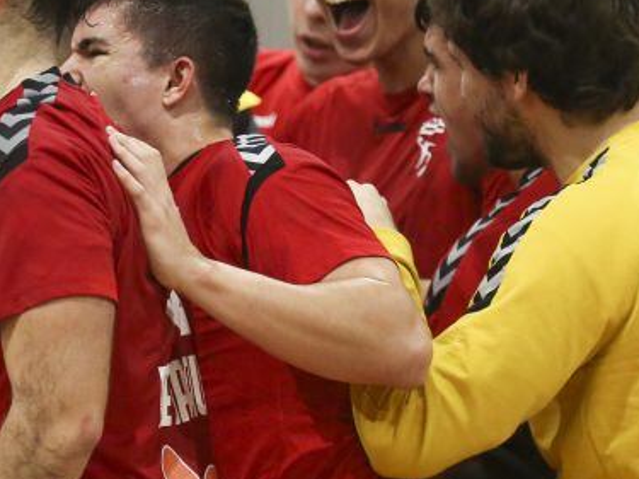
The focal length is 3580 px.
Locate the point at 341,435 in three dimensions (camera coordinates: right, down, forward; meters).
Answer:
(0.04, 0.31, 5.71)

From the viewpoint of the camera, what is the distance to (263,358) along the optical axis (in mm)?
5722

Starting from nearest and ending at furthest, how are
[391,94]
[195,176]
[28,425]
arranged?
[28,425] → [195,176] → [391,94]

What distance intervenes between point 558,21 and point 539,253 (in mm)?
477

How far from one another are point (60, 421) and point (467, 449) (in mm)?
837

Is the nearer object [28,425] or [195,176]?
[28,425]

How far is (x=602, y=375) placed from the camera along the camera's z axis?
18.7 feet

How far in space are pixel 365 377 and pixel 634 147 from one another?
0.72m

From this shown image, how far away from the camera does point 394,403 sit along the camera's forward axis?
5.52 metres

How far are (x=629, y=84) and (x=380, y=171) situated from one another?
2.29 m

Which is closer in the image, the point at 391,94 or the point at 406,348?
the point at 406,348

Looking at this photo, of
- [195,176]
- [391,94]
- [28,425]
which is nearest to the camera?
[28,425]

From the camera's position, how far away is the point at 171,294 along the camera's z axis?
5.60 metres

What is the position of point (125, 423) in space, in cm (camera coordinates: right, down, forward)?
(-29, 27, 531)

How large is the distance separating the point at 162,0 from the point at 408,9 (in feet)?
8.06

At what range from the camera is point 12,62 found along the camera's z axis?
5.73 m

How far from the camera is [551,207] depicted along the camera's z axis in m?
5.71

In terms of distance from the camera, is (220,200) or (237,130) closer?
(220,200)

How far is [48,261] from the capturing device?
16.3 feet

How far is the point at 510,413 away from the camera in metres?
5.51

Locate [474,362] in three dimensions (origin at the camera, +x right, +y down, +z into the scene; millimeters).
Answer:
(237, 187, 5492)

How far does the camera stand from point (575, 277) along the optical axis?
5520mm

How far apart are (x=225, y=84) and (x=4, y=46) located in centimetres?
62
